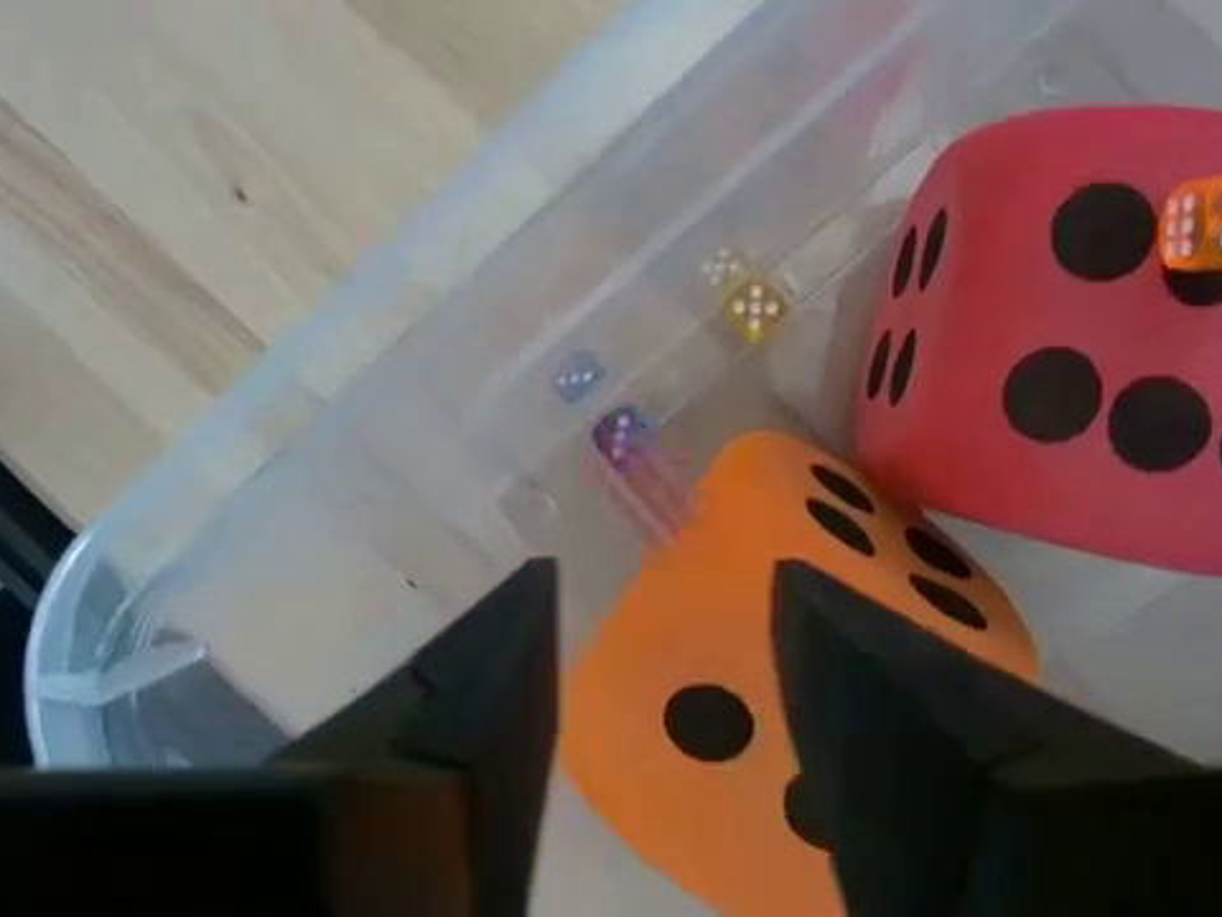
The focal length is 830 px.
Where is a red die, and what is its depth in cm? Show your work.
Position in the image: (1146, 411)
Endpoints: (1109, 554), (1190, 111)
Span in pixels = sqrt((1190 - 1109)^2 + (554 - 111)^2) = 450 px
Real span: about 7.7 cm
Distance = focal length * real span / span in pixels = 830 * 7.7 / 450 = 14.2 cm
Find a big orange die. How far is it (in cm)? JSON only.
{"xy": [678, 750], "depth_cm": 16.1}
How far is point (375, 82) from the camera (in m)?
0.242
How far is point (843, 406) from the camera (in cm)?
23.4
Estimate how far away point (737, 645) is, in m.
0.155
